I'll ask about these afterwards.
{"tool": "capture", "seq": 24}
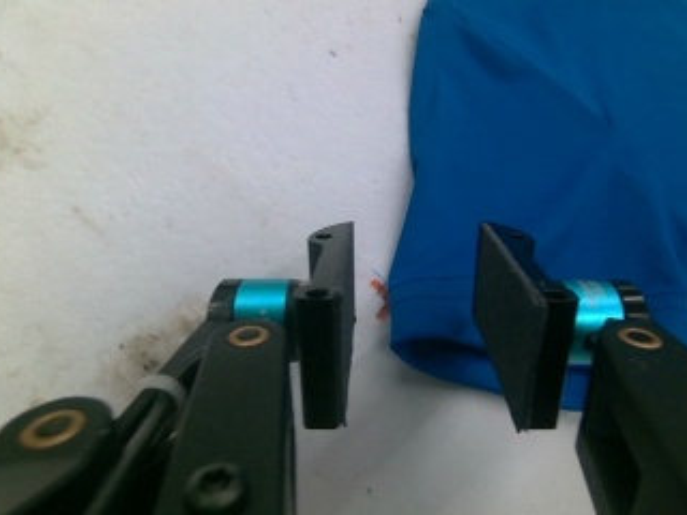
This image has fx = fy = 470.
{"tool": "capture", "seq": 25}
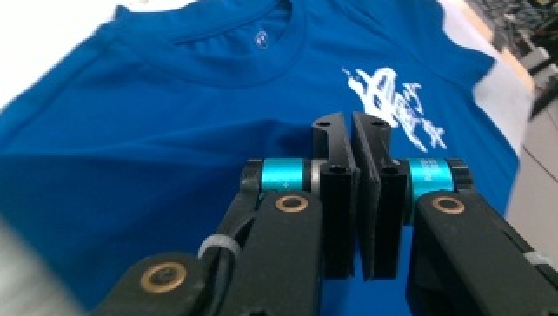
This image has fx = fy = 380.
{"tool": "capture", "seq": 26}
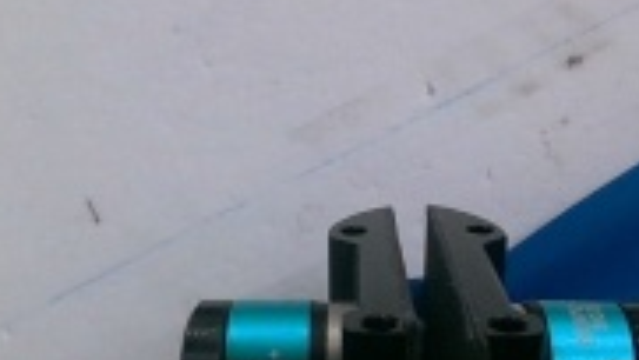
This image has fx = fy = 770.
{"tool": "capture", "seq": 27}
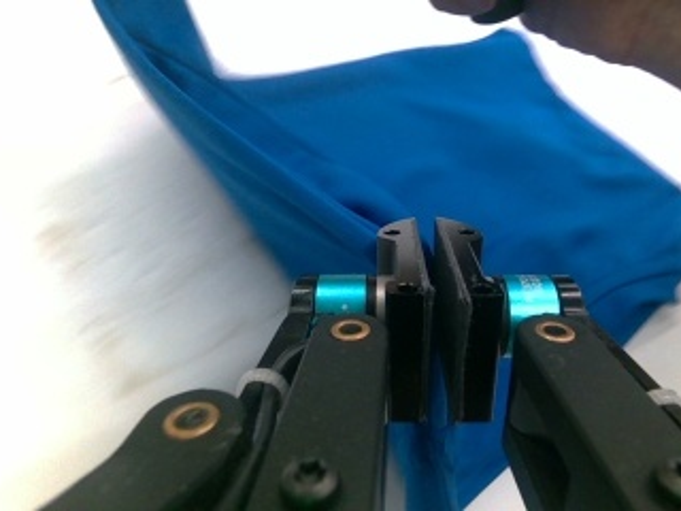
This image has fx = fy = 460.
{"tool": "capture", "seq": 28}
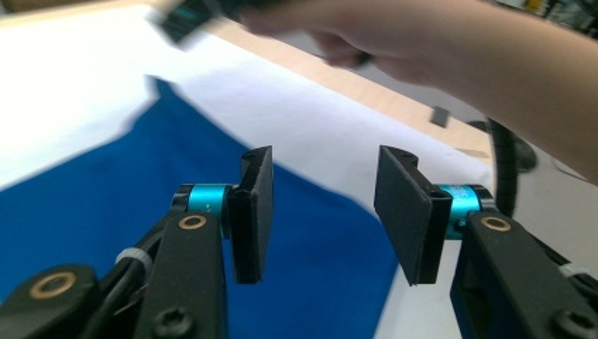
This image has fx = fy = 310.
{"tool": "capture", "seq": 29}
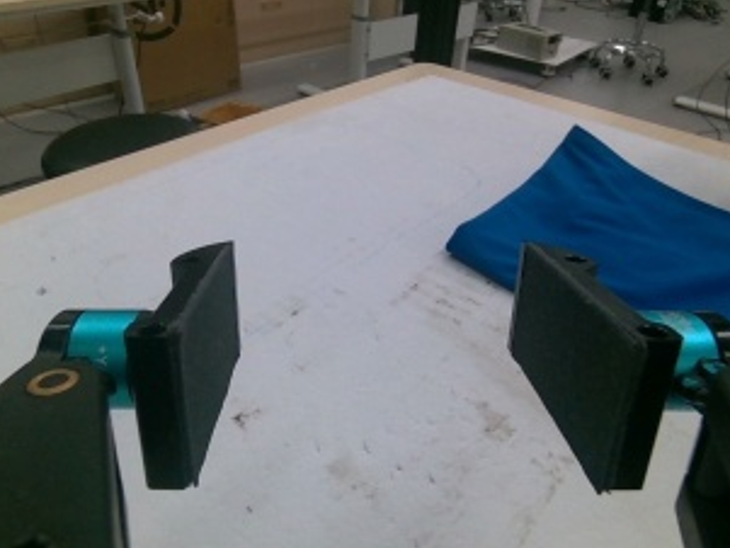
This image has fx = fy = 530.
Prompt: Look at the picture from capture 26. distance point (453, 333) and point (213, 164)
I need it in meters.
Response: 0.066

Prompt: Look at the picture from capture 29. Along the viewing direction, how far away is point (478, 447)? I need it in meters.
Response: 0.236

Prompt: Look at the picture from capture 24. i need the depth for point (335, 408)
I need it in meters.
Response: 0.082

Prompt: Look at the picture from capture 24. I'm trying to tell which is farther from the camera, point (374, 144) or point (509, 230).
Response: point (374, 144)

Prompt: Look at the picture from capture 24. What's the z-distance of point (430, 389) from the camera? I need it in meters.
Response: 0.118

